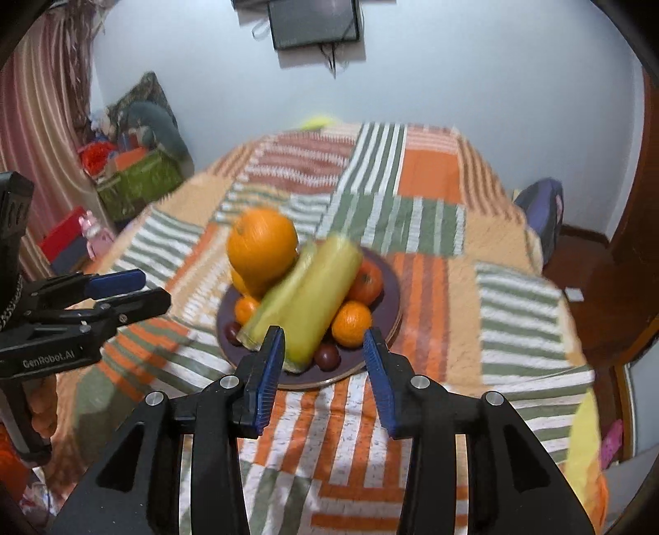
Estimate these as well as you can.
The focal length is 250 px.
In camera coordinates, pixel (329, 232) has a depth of 37.2 centimetres.
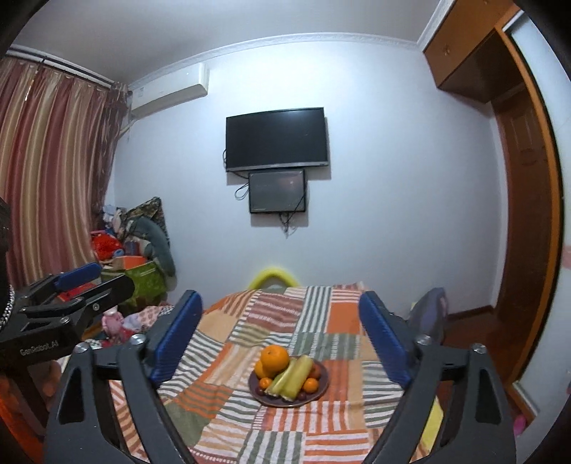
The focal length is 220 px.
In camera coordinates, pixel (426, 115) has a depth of 126.3 centimetres.
